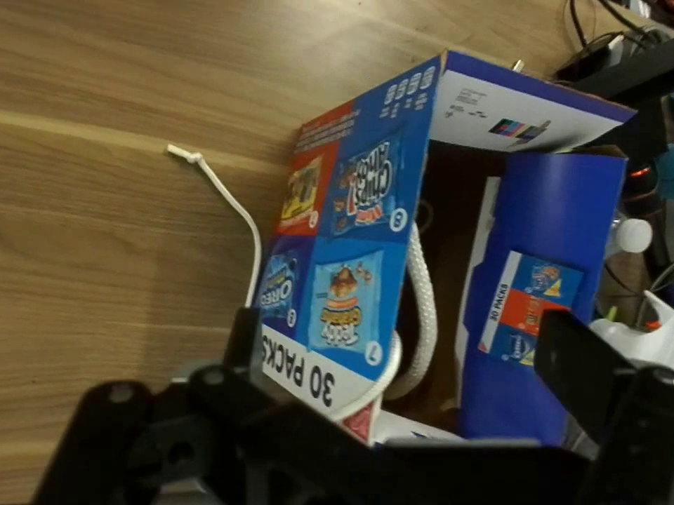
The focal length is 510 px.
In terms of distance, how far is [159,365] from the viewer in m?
0.46

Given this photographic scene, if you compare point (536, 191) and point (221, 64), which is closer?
point (536, 191)

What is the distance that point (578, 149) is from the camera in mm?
385

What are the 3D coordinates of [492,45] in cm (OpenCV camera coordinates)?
(17.5, -23.4, 59.6)

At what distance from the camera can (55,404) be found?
427mm

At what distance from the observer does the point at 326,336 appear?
34.8 cm

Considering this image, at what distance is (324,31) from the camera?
1.657 ft

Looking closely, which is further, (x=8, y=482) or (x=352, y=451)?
(x=8, y=482)

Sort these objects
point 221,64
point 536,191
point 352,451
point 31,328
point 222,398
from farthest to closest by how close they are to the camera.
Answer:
point 221,64, point 31,328, point 536,191, point 222,398, point 352,451

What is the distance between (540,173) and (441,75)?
0.409 ft

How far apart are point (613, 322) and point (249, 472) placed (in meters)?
0.42

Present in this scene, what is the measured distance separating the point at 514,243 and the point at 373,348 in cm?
15.4

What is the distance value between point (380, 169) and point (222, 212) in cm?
19.7

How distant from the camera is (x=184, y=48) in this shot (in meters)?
0.45

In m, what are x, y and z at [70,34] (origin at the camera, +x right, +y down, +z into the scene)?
(-0.218, -0.178, 0.409)

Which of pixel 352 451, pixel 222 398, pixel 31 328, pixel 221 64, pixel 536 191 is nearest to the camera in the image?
pixel 352 451

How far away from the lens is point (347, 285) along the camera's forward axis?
33.9 centimetres

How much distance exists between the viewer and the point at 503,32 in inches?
23.67

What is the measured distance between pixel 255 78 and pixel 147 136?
0.11 m

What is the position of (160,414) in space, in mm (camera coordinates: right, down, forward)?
(-38, 35, 107)

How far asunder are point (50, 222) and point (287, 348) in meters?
0.22

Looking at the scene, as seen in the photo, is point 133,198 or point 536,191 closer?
point 536,191

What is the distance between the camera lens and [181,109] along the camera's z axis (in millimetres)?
452
